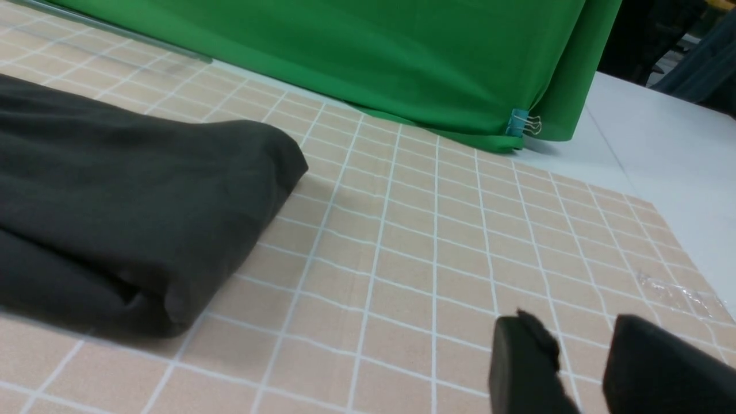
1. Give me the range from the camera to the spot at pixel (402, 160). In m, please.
0.554 metres.
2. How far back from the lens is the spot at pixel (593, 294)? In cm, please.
I'd say 44.0 centimetres.
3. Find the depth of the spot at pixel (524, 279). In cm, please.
I'd estimate 43.1 centimetres.
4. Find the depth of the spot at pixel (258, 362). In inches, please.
Roughly 11.5 inches.
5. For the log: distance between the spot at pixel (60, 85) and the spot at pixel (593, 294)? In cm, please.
51.3 centimetres
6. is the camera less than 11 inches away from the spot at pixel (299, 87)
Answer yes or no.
no
